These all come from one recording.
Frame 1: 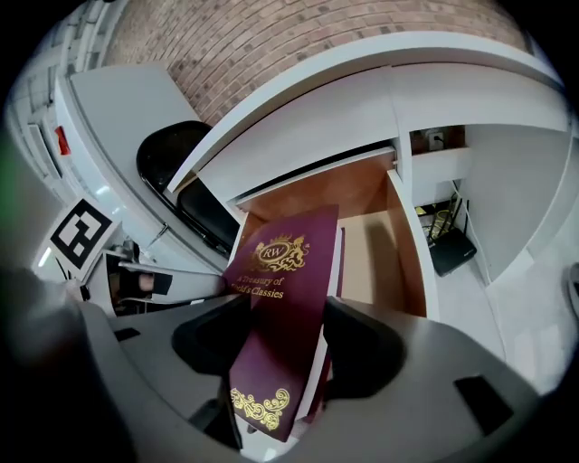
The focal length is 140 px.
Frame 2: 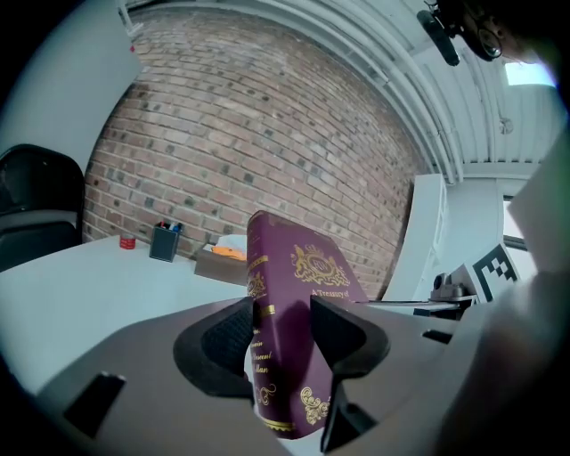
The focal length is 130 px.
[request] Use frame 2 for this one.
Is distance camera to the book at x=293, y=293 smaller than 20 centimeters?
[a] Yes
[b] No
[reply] a
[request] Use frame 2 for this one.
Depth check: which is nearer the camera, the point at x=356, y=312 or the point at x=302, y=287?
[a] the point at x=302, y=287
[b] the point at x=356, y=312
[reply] b
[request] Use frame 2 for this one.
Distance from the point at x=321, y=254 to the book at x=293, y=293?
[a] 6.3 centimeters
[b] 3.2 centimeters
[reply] a
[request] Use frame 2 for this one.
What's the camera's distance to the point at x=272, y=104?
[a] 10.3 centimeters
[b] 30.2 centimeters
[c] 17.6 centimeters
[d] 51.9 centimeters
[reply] d
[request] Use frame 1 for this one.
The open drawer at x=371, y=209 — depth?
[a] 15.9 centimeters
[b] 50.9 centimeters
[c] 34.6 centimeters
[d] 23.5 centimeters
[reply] d
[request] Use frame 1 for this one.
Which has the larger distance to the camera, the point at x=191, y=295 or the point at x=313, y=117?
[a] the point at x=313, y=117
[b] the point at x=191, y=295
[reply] a
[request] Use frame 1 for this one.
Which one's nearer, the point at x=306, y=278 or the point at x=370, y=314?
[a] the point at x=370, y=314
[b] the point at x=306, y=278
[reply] a
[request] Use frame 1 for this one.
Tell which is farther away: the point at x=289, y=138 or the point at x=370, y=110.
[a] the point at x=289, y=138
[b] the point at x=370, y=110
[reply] a
